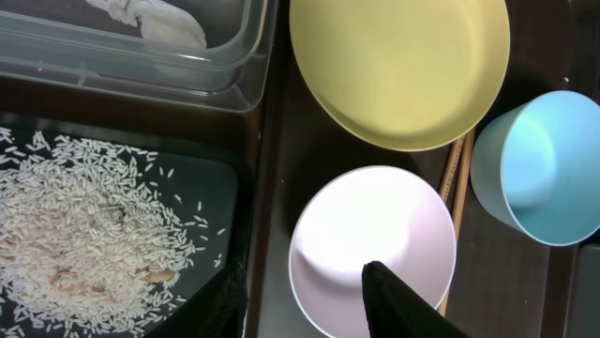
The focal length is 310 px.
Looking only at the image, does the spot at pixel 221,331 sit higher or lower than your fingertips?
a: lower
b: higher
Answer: a
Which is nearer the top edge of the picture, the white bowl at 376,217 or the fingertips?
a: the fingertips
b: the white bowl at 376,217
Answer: b
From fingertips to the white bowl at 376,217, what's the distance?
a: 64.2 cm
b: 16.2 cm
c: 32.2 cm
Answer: b
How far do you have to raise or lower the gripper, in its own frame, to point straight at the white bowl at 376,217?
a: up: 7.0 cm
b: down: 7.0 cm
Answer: b
